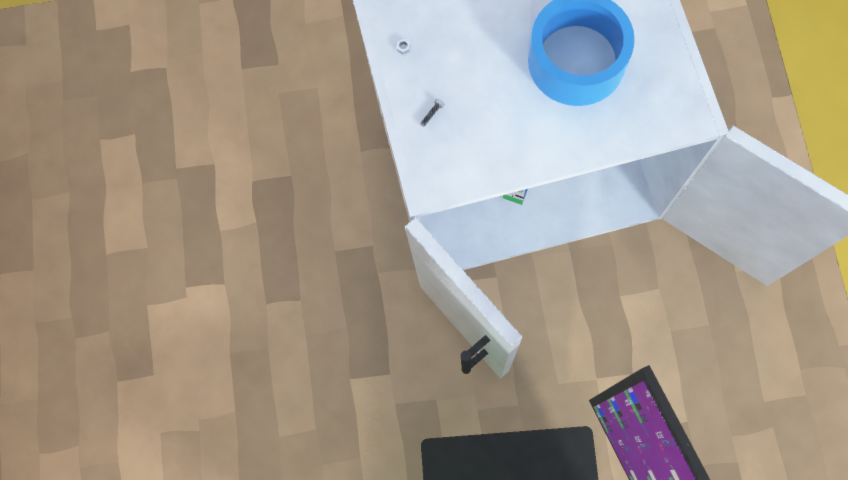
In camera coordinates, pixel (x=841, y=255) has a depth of 1.80 m.
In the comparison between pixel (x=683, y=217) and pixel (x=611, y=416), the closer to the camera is pixel (x=611, y=416).
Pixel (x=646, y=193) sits 1.14 m from the camera.
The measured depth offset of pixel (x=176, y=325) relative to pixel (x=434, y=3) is 0.23 m.
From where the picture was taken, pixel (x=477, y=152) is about 0.86 m away.
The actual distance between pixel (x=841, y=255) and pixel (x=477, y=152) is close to 1.23 m.
